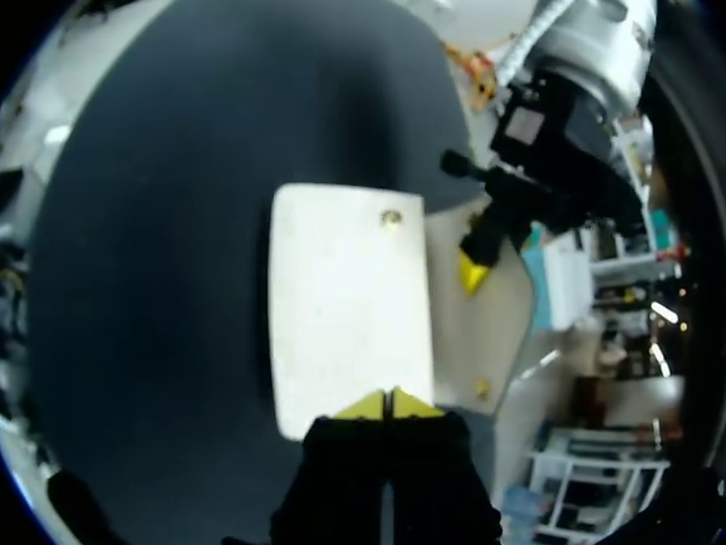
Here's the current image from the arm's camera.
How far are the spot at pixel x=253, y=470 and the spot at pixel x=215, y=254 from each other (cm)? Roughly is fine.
They're about 20 cm apart.

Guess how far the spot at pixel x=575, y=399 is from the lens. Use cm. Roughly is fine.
281 cm from the camera.

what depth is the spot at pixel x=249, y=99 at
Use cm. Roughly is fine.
It's about 25 cm away.

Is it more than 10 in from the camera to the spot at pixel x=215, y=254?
no

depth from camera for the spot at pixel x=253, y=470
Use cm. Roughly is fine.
It's 19 cm away.

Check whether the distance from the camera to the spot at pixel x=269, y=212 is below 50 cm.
yes

